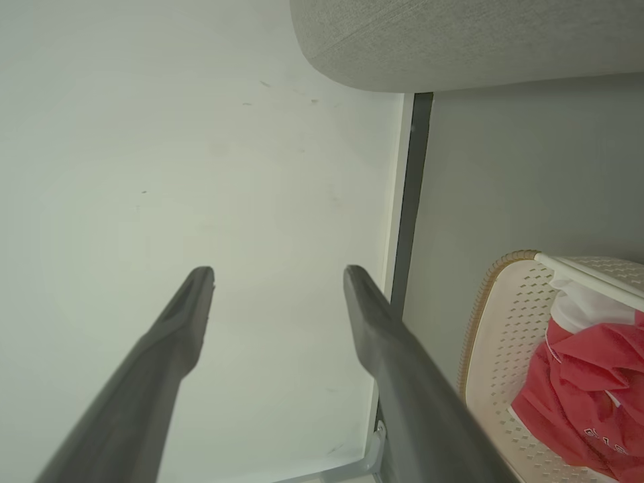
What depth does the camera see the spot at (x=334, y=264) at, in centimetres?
It's 75.6 centimetres away.
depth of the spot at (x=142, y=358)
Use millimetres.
Somewhere near 70 millimetres.
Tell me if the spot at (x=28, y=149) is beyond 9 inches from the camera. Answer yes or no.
Yes
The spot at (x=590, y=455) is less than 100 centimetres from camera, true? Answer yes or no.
Yes
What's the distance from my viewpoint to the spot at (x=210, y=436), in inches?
About 32.5 inches.
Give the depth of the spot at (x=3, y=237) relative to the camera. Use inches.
Somewhere near 21.0 inches.
